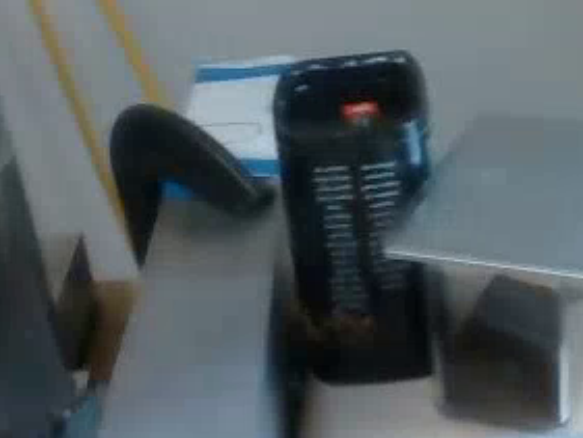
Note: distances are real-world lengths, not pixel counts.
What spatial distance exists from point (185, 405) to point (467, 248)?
0.514ft

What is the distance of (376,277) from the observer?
0.696m

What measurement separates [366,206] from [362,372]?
0.345ft

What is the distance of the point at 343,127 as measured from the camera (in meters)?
0.671

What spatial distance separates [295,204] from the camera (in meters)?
0.688

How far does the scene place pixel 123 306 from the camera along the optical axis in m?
0.843

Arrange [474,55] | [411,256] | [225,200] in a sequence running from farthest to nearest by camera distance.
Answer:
[474,55]
[225,200]
[411,256]

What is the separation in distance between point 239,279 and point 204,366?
81mm

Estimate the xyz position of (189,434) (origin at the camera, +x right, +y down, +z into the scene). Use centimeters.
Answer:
(-4.6, 9.8, 57.9)

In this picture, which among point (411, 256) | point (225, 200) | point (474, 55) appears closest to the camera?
point (411, 256)

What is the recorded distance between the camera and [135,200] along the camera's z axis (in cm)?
84.2

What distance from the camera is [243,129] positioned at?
3.010 ft

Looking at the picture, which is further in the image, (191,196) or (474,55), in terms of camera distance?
(474,55)

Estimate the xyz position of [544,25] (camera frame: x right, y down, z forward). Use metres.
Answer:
(0.241, -0.185, 1.196)

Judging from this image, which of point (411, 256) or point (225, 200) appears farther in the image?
point (225, 200)

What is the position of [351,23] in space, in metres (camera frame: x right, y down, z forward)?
(0.058, -0.187, 1.213)

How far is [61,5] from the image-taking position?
4.034 feet

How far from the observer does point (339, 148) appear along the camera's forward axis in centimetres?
66.6

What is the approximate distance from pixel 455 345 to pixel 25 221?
0.239 meters

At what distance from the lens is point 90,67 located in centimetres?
126.7

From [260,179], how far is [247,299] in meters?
0.138
